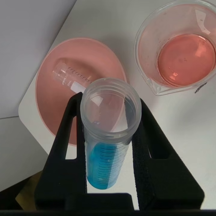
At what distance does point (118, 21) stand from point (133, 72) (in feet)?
0.280

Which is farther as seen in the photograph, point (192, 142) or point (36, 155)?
point (36, 155)

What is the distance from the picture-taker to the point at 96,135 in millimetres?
101

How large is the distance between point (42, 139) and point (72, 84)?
6.78 inches

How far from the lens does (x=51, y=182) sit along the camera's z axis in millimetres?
69

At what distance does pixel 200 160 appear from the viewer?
27.9 cm

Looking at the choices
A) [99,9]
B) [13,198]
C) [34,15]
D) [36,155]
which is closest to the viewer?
[34,15]

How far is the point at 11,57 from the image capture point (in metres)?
0.312

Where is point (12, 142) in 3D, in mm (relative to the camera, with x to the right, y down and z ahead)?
(-261, 94, 505)

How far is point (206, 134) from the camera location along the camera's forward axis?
274 mm

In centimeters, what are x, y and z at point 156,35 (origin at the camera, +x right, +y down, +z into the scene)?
(5.6, -8.4, 23.1)

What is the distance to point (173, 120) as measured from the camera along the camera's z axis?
0.950 feet

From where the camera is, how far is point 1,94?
13.89 inches

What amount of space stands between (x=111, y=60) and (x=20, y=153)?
0.482 meters

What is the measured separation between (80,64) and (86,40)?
6.5cm

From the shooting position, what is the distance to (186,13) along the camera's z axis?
0.203 meters

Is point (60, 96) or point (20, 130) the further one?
point (20, 130)
